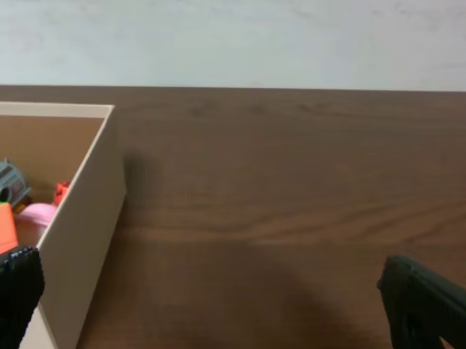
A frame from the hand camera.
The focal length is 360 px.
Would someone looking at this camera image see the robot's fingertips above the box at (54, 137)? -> No.
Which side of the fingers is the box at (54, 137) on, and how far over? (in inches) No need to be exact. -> I'd say 6 in to the left.
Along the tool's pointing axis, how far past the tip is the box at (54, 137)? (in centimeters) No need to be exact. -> It's 24 cm.
